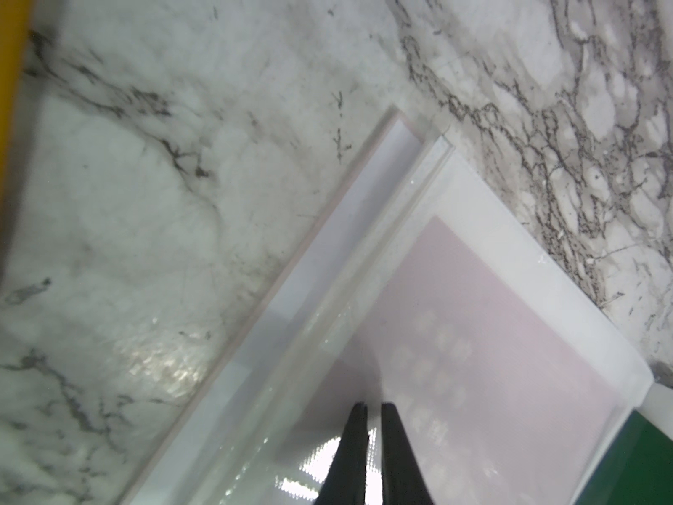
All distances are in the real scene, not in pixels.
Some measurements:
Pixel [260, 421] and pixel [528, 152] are 14.1 cm apart.
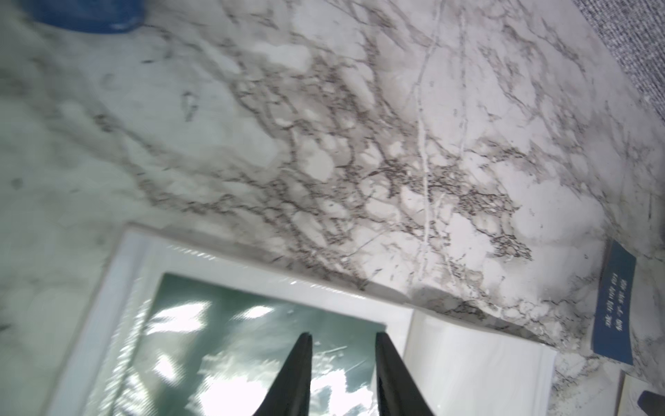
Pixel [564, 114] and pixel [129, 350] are 43.6 cm apart.
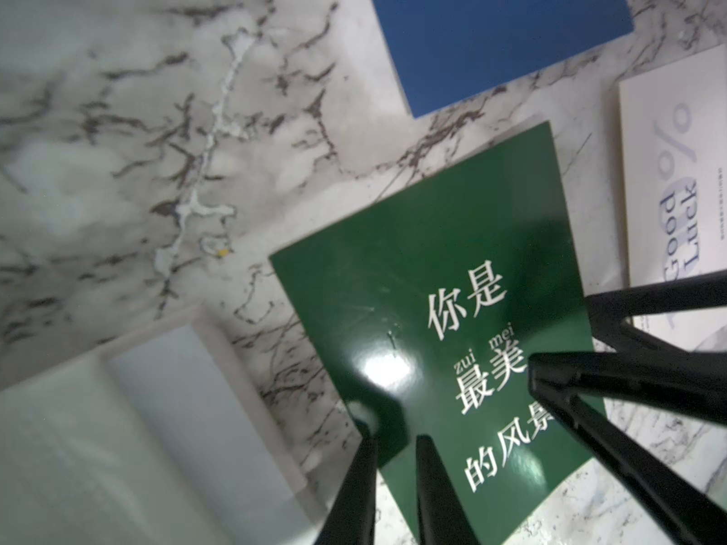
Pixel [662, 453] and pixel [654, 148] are 15.6 cm apart.
